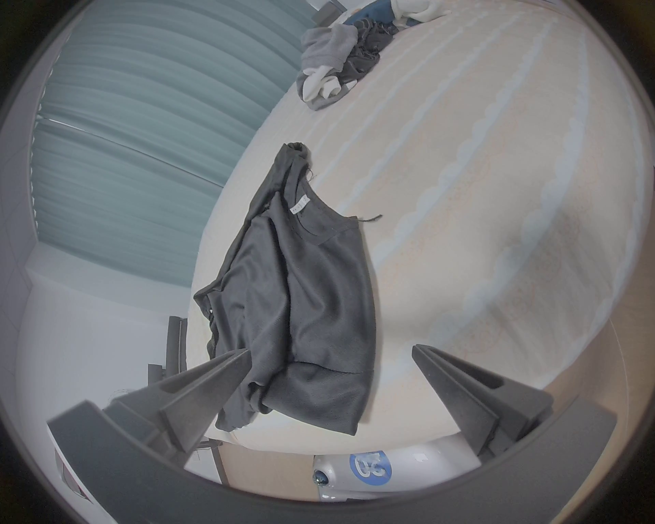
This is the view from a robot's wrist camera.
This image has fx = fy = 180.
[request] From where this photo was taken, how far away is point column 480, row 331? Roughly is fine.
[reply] 8 cm, roughly.
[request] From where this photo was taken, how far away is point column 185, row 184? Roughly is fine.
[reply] 126 cm, roughly.
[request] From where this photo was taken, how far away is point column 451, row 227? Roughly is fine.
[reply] 11 cm, roughly.
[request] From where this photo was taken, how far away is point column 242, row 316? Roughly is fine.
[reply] 29 cm, roughly.
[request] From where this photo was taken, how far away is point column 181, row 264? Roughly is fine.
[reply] 186 cm, roughly.
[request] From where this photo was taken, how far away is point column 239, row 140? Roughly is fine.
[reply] 120 cm, roughly.
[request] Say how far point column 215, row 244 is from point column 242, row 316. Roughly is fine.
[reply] Estimated: 54 cm.
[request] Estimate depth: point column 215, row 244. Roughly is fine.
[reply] Around 68 cm.
